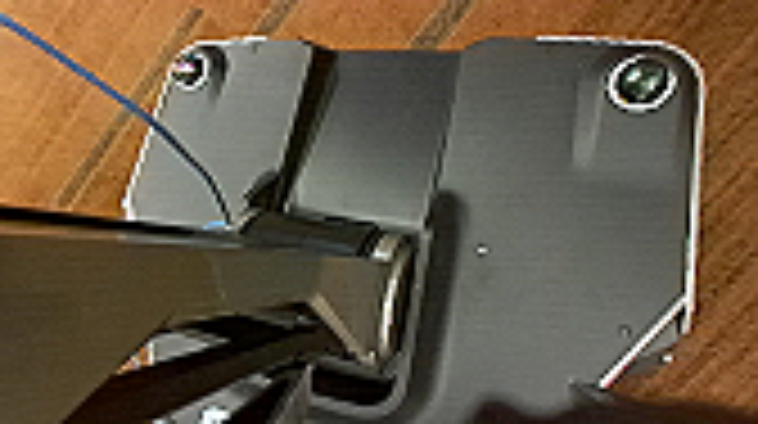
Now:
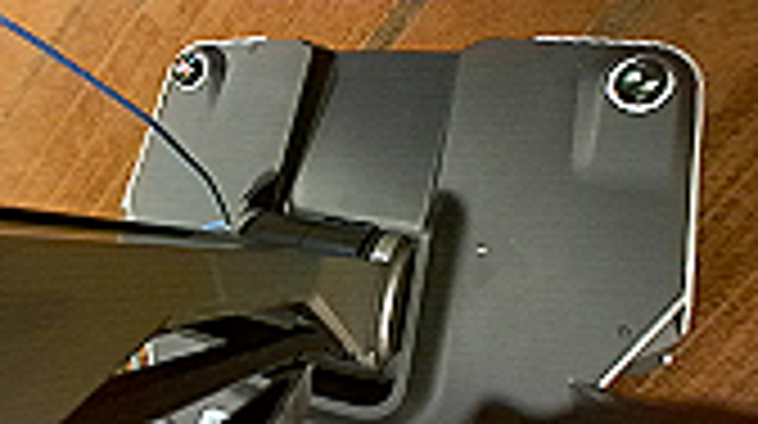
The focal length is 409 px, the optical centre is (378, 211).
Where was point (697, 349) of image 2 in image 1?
[697, 349]
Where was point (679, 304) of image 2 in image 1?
[679, 304]
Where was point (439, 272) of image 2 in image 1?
[440, 273]
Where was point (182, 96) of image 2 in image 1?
[182, 97]
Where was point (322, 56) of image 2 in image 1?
[323, 56]
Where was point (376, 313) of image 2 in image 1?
[377, 313]
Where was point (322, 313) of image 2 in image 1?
[323, 313]
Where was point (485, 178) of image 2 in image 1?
[485, 178]
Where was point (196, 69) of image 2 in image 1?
[196, 70]
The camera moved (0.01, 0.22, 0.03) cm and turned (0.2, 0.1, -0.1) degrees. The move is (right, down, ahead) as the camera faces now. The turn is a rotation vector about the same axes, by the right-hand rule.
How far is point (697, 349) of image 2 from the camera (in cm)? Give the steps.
Match in image 1: (697, 349)
Lens distortion: small
Corrected for the turn = (697, 349) rotated by (-0.2, -0.1, 0.1) degrees = (696, 351)
Disparity in y = 351 − 349 = 2 px, too small to triangulate
Depth by eye ≈ 55.5 cm
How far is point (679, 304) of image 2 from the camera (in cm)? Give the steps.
Match in image 1: (679, 304)
Lens distortion: small
Corrected for the turn = (679, 304) rotated by (-0.2, -0.1, 0.1) degrees = (678, 306)
Disparity in y = 306 − 304 = 2 px, too small to triangulate
Depth by eye ≈ 34.9 cm
